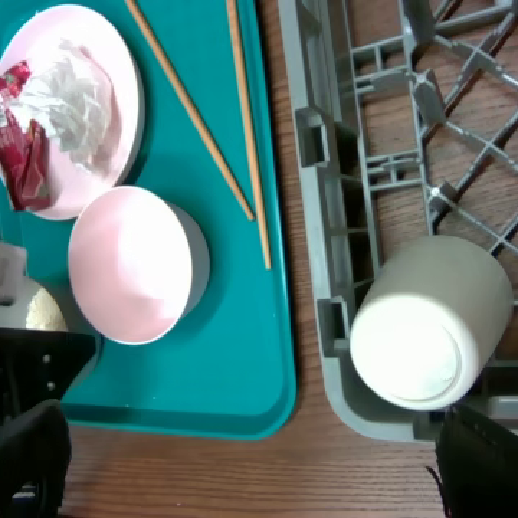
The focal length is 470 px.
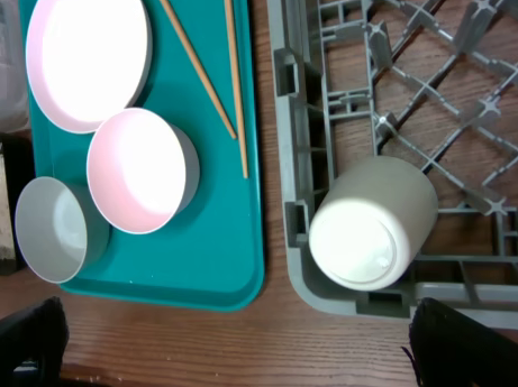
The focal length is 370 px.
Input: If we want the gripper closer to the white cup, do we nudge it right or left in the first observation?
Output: right
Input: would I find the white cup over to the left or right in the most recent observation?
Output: left
